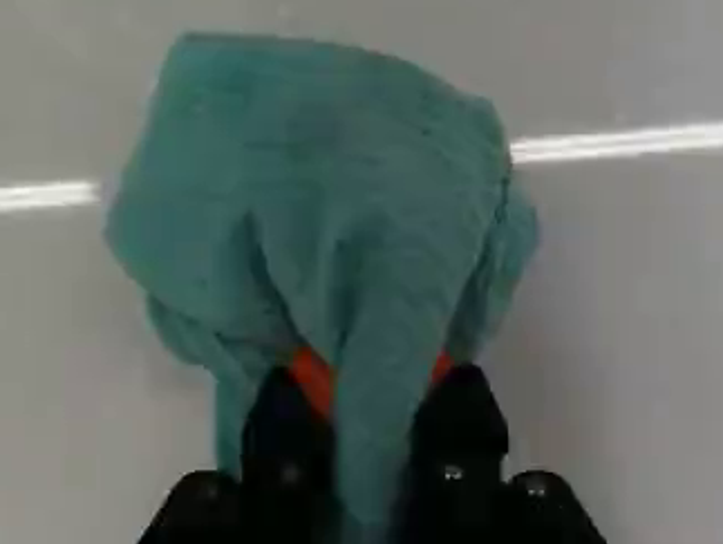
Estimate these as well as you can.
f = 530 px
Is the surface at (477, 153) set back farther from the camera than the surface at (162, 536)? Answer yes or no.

yes

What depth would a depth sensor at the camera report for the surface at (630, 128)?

238 millimeters or so.

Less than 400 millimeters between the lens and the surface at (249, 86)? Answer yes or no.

yes

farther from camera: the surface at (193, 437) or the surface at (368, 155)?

The surface at (193, 437), it's more distant.

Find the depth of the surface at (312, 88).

Roughly 158 millimeters from the viewpoint.

